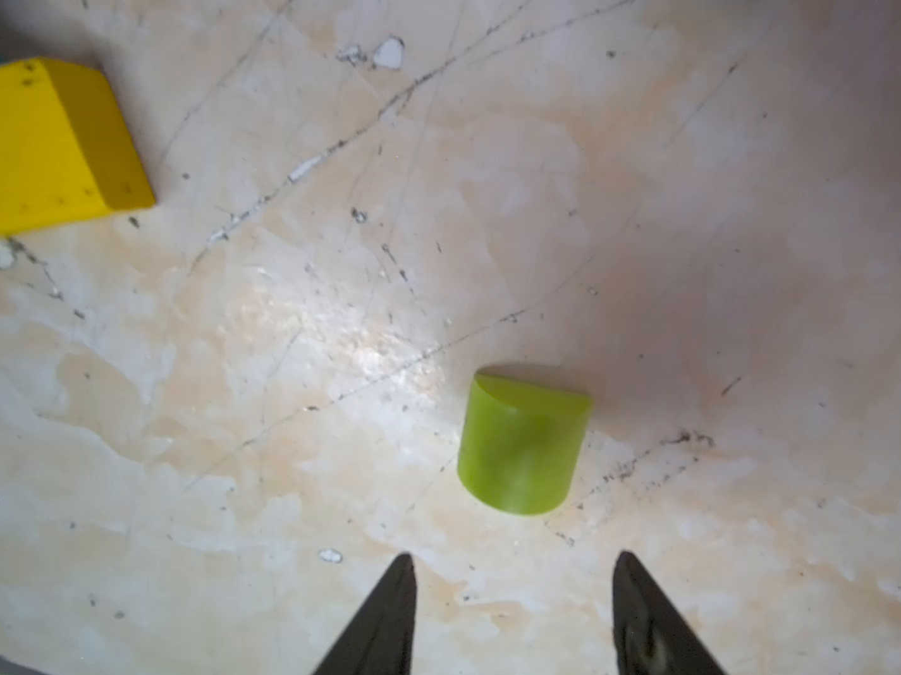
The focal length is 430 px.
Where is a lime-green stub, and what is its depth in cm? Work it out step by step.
Position in the image: (523, 429)
Edges: (462, 436), (576, 460)
Size in the image = √((576 - 462)² + (460 - 436)²) = 116 px
Physical size ≈ 3.3 cm
Depth = focal length × physical size / size in the image = 430 × 3.3 / 116 = 12.2 cm
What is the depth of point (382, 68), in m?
0.102
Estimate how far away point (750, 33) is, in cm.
9.8
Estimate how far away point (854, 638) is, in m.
0.155
